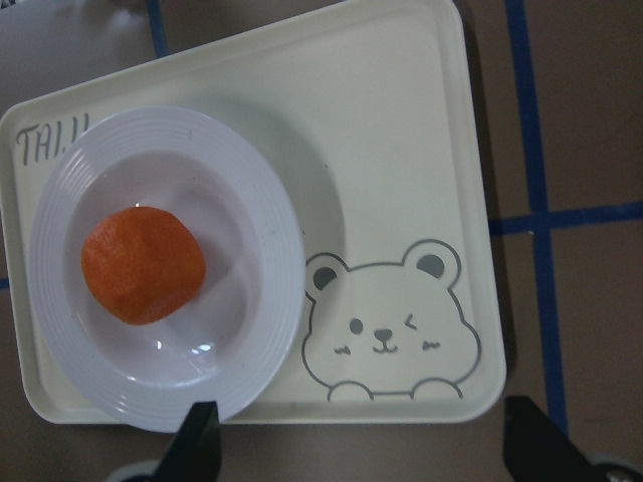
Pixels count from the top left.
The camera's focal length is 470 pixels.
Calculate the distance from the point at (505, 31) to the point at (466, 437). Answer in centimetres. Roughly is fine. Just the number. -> 24
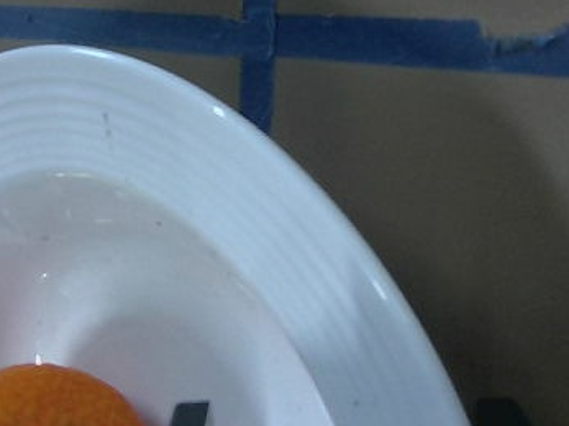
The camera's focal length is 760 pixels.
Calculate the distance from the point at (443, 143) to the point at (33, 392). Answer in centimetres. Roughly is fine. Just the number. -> 11
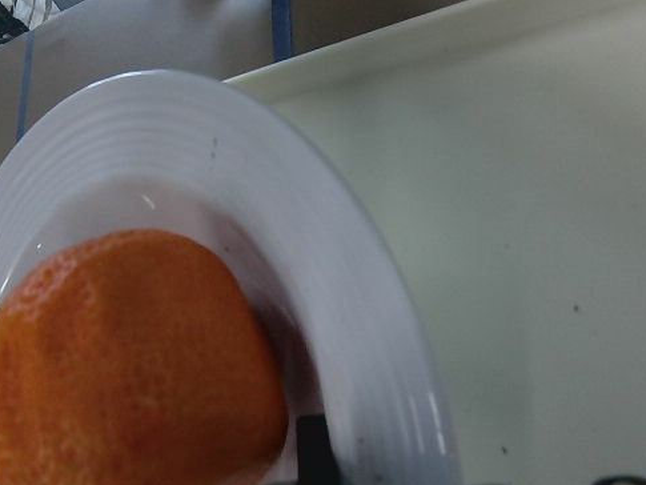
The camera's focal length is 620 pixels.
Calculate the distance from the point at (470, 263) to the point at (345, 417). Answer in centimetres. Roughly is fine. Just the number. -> 9
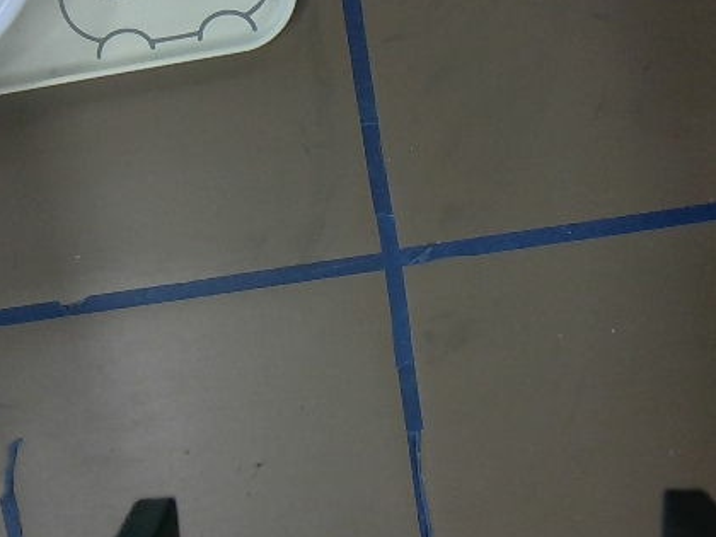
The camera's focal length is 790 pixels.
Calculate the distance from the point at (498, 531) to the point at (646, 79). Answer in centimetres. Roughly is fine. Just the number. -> 27
